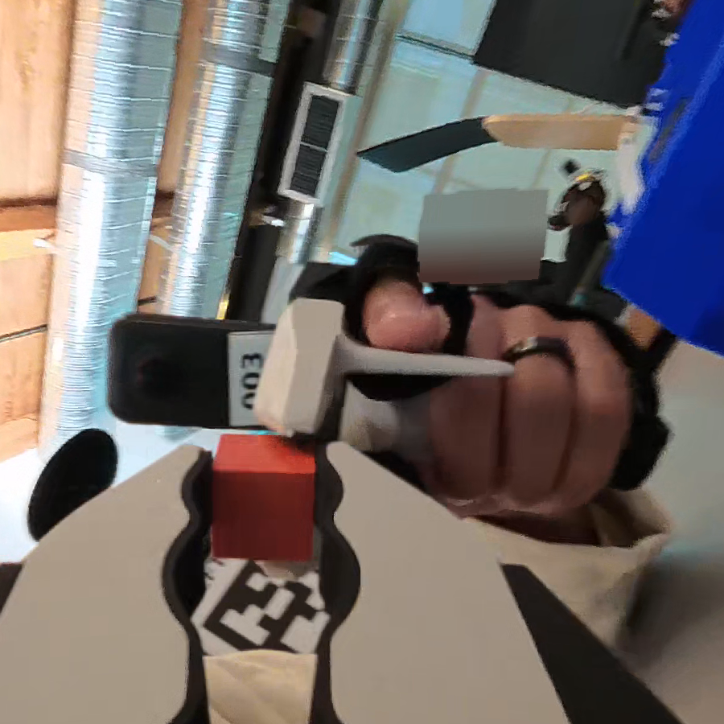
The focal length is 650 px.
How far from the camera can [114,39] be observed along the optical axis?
9.112ft

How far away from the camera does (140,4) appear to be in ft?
9.16

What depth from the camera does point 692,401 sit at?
0.52 meters

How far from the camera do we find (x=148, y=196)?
3236 mm

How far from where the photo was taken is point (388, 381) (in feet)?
0.61

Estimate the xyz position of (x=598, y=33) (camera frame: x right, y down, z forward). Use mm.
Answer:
(1077, -1488, 3758)

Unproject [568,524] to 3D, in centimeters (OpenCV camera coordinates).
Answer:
(9.2, 7.8, 30.3)

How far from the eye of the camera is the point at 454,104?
16.991ft

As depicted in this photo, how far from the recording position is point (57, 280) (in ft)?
10.39

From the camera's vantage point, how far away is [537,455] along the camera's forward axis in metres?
0.21

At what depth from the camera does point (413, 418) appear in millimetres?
214
